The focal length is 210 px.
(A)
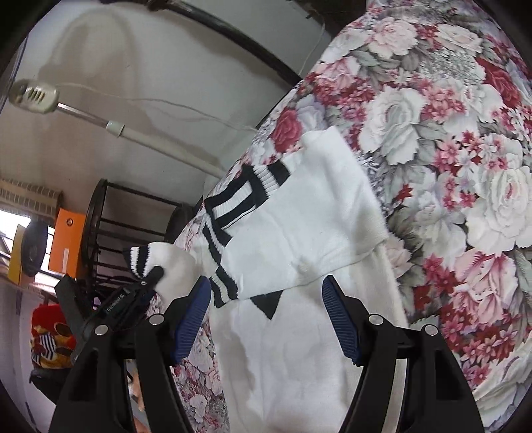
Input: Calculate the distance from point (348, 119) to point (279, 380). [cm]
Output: 34.1
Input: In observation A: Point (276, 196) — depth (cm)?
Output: 27.2
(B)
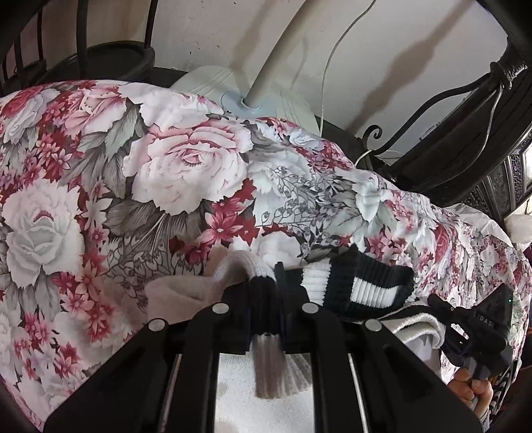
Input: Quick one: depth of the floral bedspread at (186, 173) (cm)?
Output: 13.5
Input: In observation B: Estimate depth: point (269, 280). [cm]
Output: 9.9
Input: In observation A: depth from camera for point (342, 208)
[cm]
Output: 20.1
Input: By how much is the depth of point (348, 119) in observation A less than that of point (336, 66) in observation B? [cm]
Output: 20.8
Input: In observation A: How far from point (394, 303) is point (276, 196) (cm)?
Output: 19.6
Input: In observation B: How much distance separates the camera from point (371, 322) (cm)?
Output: 6.6
